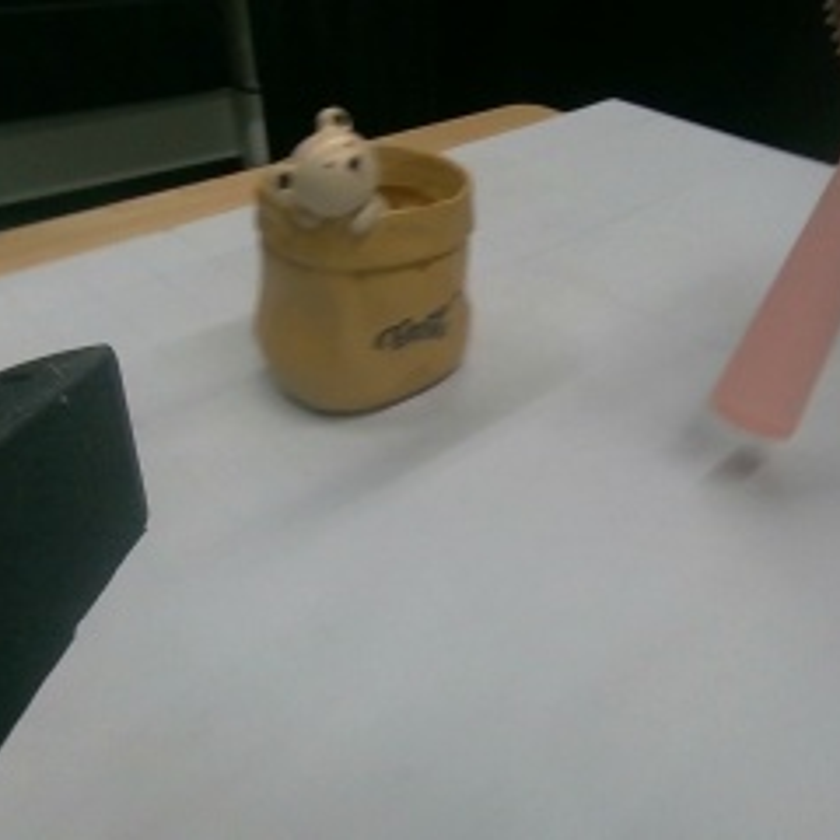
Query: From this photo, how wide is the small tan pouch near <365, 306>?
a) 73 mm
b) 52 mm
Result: a)
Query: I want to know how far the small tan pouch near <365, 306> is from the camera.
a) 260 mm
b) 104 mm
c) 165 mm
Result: a)
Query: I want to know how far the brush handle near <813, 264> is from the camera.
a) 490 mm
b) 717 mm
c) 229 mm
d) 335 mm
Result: c)
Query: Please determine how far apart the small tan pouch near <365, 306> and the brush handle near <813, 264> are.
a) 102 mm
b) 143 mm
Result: b)
